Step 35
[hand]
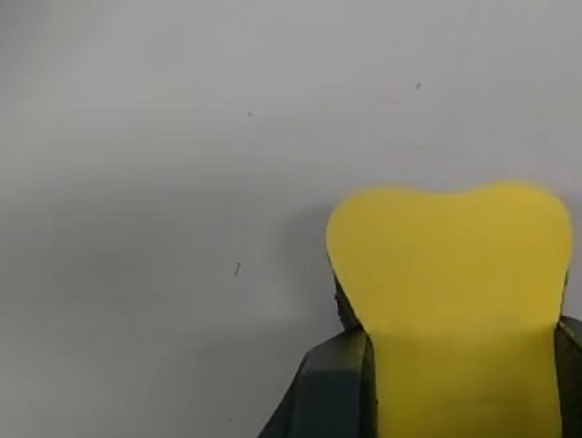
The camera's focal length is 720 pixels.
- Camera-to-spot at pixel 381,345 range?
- 9.2 centimetres
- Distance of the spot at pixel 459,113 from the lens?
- 12.7 centimetres
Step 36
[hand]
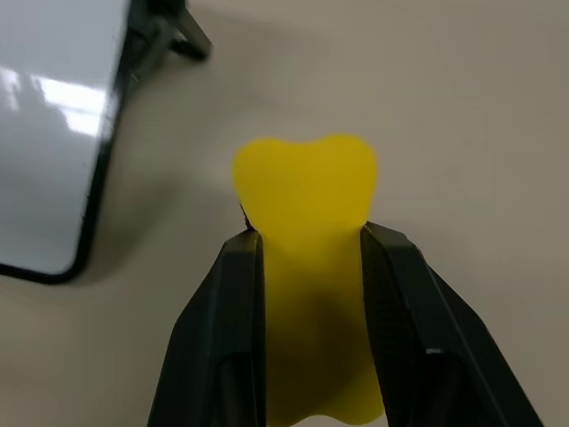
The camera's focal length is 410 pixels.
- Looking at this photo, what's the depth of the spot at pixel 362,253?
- 9.4 centimetres
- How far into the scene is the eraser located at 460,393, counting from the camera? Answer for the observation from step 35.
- 8.8 centimetres
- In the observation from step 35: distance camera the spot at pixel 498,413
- 8.6 centimetres
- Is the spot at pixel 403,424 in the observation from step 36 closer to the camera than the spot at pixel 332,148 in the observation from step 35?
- Yes
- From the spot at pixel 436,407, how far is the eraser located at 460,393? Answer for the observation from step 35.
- 0.4 centimetres
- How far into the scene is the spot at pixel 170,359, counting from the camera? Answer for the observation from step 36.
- 6.2 centimetres
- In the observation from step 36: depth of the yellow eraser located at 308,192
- 9.7 centimetres
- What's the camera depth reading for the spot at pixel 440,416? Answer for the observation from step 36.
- 6.5 centimetres
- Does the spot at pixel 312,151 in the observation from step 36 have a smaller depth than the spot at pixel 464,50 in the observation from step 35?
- Yes
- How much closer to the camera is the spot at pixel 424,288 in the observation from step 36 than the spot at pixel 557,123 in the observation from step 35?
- 5.3 centimetres
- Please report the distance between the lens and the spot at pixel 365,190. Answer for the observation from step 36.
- 10.1 centimetres
